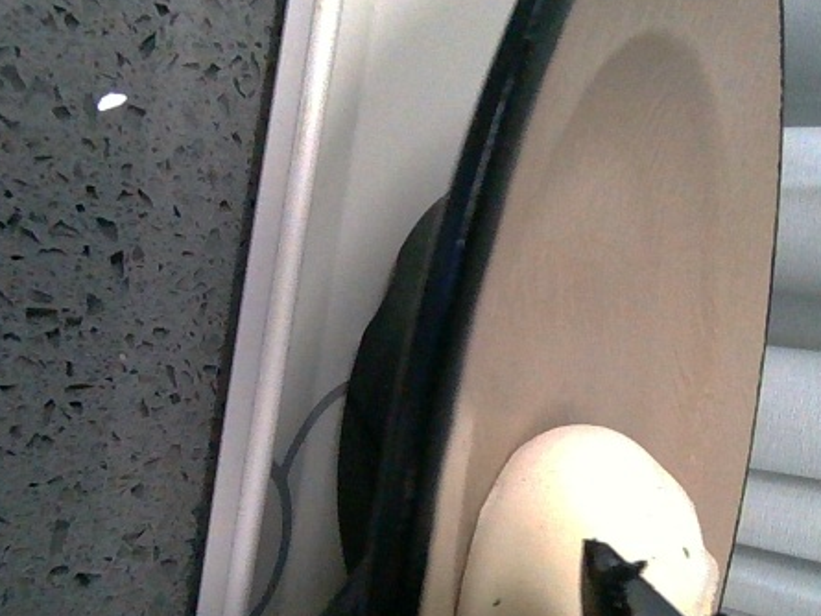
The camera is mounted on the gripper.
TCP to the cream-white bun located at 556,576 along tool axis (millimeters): 17
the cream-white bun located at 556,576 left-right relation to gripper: right
